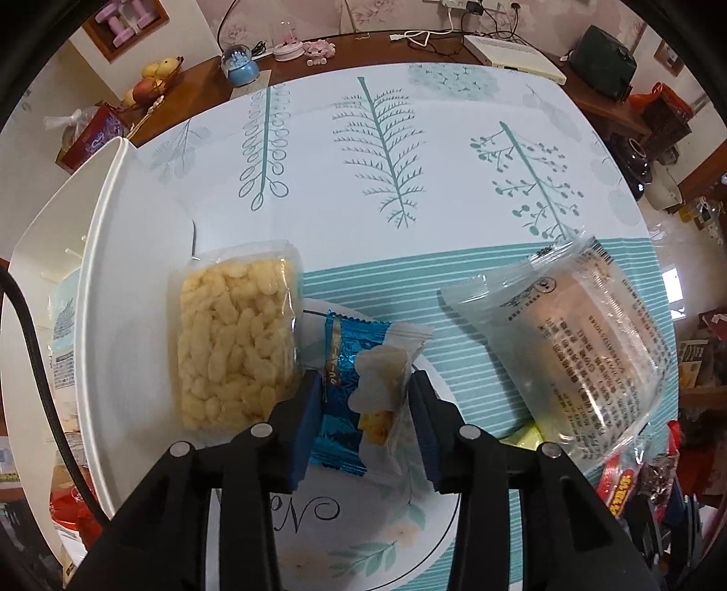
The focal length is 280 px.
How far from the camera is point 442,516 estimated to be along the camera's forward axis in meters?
0.117

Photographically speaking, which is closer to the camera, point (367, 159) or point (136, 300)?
point (136, 300)

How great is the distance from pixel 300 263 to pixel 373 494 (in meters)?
0.131

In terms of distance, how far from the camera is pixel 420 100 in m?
0.170

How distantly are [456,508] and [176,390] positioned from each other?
164 millimetres

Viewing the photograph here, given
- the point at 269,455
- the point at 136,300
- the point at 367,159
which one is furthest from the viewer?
the point at 367,159

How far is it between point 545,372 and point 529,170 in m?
0.140

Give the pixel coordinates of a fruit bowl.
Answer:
(150, 87)

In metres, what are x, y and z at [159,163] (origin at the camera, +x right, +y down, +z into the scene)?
(-0.192, -0.138, 0.186)

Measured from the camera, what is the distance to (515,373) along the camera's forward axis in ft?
0.379

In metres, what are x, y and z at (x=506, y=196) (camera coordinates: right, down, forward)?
(0.091, -0.071, 0.148)

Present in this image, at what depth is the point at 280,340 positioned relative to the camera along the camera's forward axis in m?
0.118

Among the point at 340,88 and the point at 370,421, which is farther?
the point at 340,88

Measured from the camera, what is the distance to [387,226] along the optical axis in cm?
15.1

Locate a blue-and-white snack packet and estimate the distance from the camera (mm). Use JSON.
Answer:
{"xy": [364, 396], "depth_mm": 115}

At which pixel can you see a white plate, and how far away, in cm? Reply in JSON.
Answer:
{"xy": [348, 523], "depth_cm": 12.0}

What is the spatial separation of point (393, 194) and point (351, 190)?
0.025 m

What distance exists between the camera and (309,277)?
149 millimetres

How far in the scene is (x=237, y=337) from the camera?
116 mm

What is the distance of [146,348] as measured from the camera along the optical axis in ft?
0.337

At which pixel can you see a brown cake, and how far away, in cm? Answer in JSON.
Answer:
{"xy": [577, 341], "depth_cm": 8.9}

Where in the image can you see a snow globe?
(239, 66)
